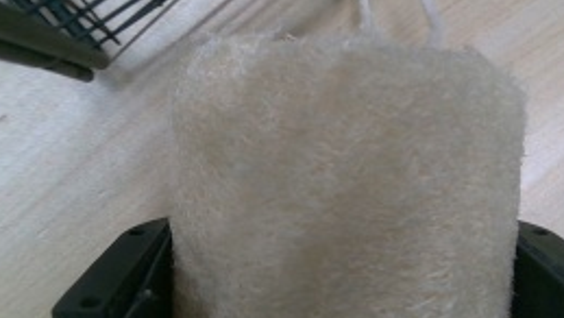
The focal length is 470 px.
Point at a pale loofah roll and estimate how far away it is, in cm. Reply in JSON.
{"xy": [347, 251], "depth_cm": 7.1}
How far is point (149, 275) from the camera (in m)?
0.078
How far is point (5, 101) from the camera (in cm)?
10.8
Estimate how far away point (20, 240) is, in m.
0.116
